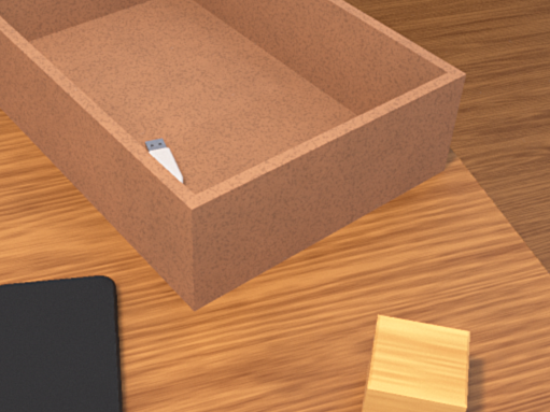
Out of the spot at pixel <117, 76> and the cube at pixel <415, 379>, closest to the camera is the cube at pixel <415, 379>.
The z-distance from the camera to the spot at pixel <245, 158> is 0.562 meters.
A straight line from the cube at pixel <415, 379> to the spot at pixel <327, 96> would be 0.279 meters long.
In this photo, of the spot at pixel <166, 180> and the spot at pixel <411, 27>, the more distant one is the spot at pixel <411, 27>.
